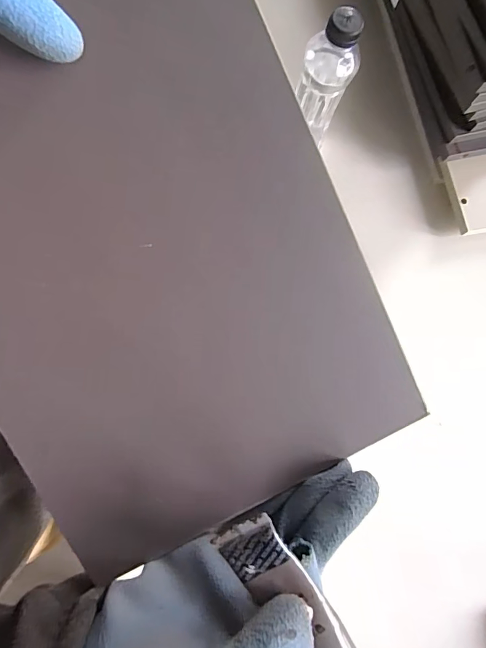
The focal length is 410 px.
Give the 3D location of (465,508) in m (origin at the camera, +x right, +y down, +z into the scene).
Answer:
(0.314, 0.257, 0.589)

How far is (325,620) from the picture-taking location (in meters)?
0.18

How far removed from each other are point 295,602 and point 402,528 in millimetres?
496

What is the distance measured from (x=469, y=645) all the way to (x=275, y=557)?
569mm

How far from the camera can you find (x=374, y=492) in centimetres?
21.3

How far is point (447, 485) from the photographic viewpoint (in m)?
0.60

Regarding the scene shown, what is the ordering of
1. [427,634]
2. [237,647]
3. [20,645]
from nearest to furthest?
[237,647] → [20,645] → [427,634]

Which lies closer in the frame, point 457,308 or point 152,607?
point 152,607

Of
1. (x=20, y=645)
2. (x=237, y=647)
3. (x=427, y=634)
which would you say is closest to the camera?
(x=237, y=647)

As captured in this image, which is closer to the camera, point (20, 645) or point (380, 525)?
point (20, 645)

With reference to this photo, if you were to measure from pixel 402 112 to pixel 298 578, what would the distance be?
0.73 m

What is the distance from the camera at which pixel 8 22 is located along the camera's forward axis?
0.526 feet

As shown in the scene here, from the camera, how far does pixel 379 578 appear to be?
1.901 ft

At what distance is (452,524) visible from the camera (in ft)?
1.92

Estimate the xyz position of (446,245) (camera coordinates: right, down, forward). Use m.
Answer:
(0.326, -0.126, 0.651)

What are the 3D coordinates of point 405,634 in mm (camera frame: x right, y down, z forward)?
(213, 403, 555)

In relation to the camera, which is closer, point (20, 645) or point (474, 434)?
point (20, 645)

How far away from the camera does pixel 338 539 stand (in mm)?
211

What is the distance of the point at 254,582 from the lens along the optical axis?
185 millimetres

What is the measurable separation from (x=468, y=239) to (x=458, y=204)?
64 millimetres

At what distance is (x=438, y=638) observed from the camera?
0.55 meters

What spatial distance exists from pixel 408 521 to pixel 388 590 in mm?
92

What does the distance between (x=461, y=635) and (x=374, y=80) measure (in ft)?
2.72
